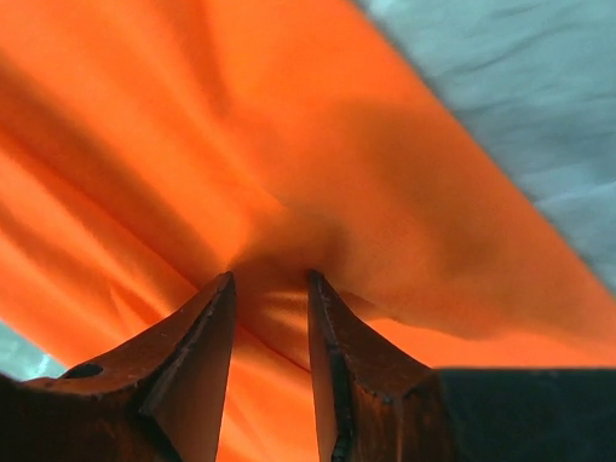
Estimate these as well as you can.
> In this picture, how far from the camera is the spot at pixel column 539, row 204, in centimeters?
Looks like 12.1 cm.
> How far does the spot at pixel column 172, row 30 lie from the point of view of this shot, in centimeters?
Estimated at 10.6 cm.
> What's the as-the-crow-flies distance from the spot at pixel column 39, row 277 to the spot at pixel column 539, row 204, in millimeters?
Roughly 154 mm.
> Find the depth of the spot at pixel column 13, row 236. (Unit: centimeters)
About 14.8 cm from the camera.
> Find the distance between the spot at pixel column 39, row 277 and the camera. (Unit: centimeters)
I'd estimate 15.6 cm.
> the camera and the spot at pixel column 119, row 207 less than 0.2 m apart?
yes
